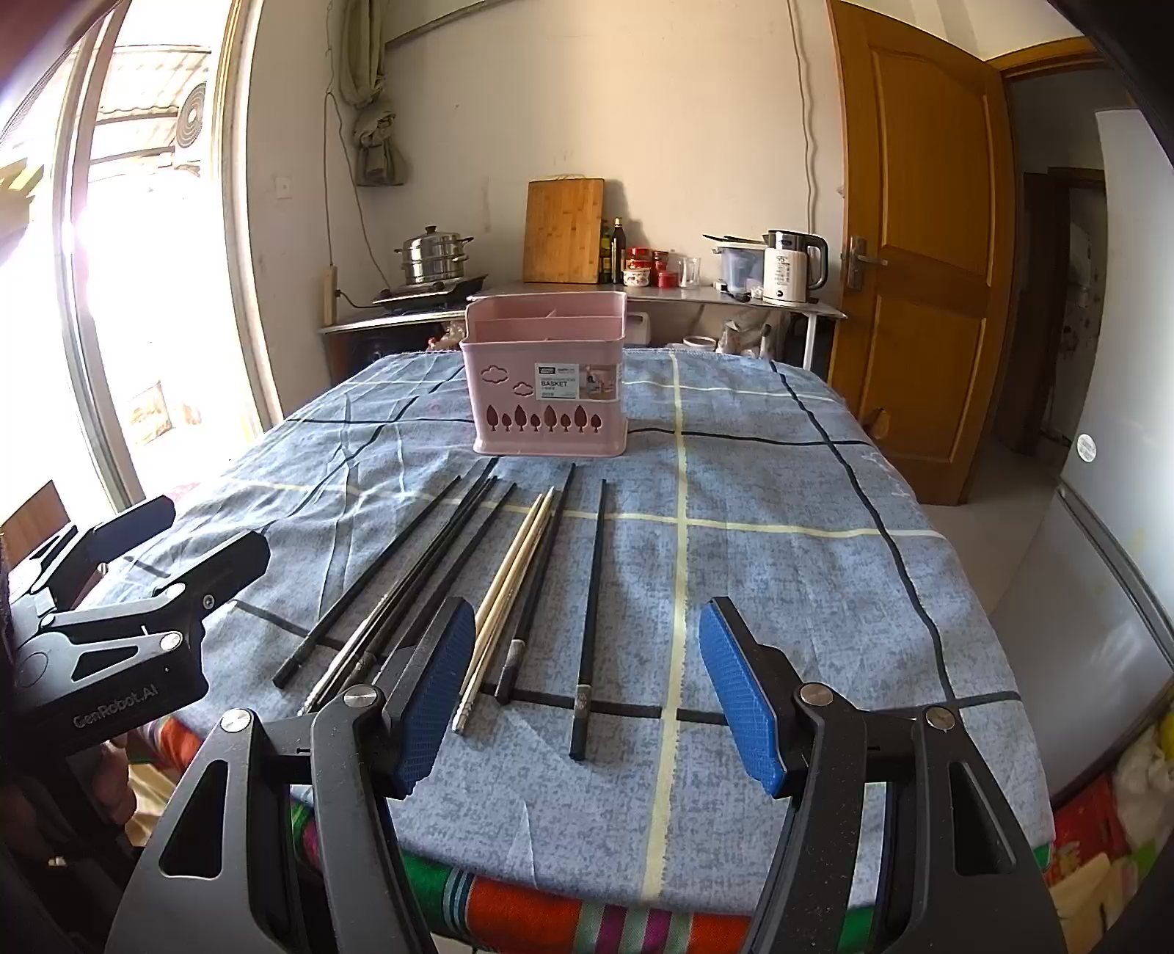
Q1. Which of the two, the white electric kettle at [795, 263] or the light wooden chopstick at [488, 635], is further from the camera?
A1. The white electric kettle is further away.

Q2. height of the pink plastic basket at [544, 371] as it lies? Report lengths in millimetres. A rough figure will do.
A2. It stands 122 mm high.

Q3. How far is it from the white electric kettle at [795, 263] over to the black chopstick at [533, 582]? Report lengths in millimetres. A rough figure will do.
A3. Looks like 1301 mm.

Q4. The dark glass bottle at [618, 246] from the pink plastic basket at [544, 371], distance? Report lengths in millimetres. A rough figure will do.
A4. Looks like 1447 mm.

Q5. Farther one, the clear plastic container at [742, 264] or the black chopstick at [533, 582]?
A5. It's the clear plastic container.

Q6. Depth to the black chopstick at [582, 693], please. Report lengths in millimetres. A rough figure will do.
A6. Maybe 201 mm.

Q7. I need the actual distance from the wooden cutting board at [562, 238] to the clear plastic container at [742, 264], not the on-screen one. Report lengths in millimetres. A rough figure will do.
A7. About 693 mm, straight-line.

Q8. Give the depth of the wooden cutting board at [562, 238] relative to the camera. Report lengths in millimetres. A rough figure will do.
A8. Roughly 1554 mm from the viewpoint.

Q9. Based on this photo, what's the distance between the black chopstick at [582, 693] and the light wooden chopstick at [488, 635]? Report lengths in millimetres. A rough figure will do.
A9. ~66 mm

